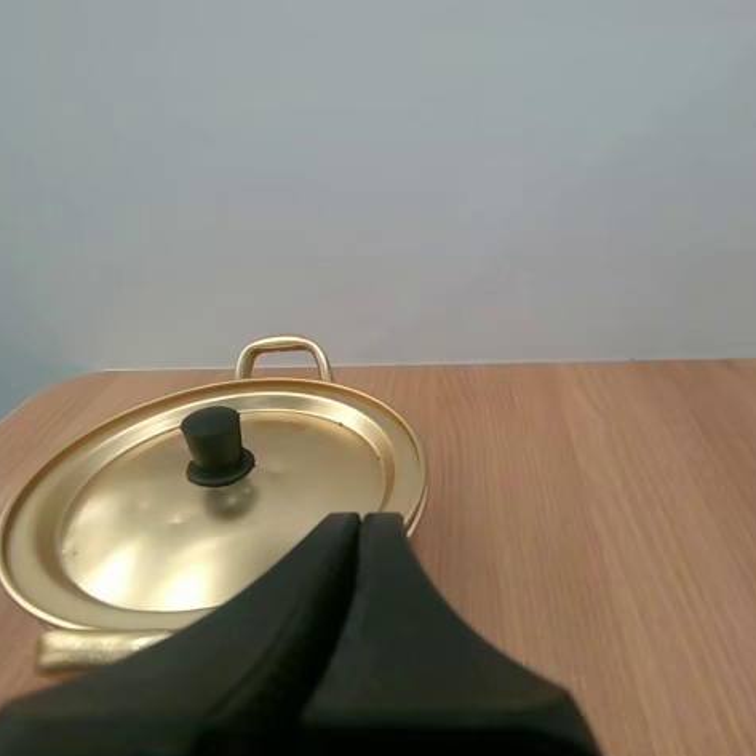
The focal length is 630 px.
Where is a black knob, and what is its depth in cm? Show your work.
Position in the image: (214, 446)
Edges: (212, 406), (223, 485)
Apparent size = sqrt((223 - 212)**2 + (485 - 406)**2) = 80 px
Actual size ~ 3.2 cm
Distance from the camera = focal length * actual size / apparent size = 630 * 3.2 / 80 = 25.2 cm
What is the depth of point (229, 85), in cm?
40.3
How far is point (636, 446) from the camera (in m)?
0.389
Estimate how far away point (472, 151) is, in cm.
41.9
